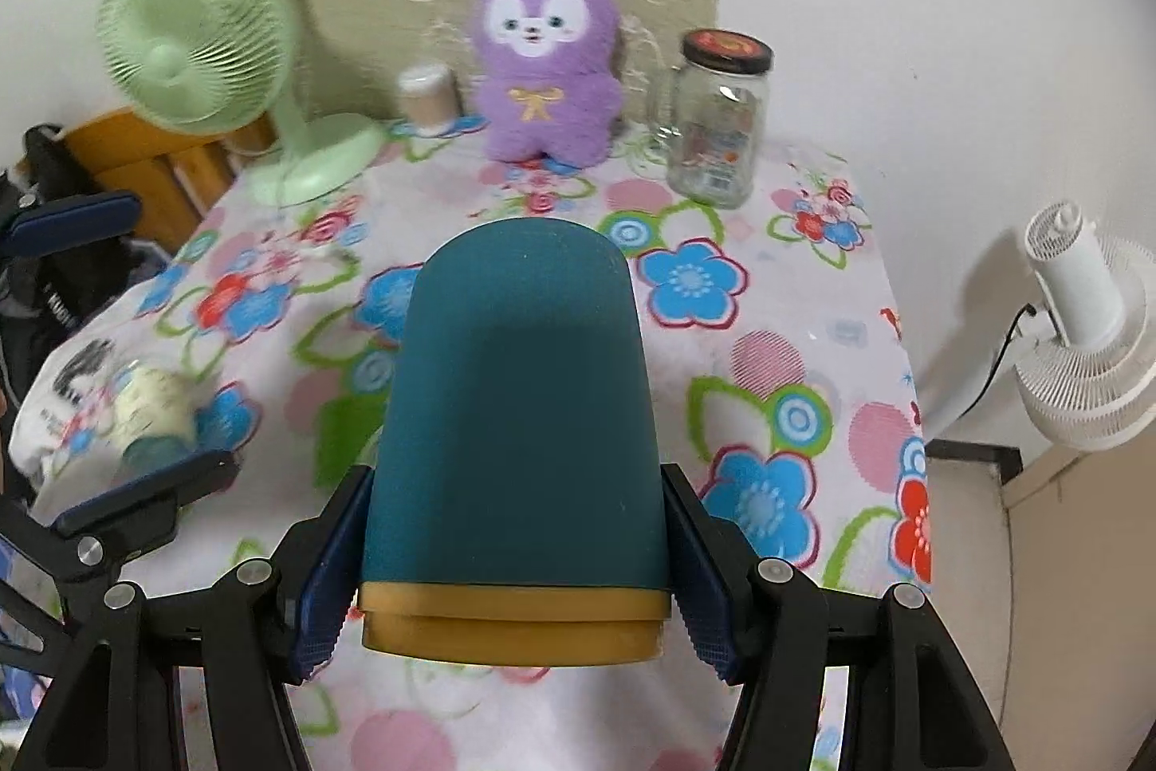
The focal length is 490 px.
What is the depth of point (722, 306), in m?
0.324
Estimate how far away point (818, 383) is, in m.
0.279
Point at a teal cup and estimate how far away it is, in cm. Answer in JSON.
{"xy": [513, 432], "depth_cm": 8.8}
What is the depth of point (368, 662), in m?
0.216
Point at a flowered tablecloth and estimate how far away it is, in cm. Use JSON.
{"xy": [772, 313], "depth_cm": 31.5}
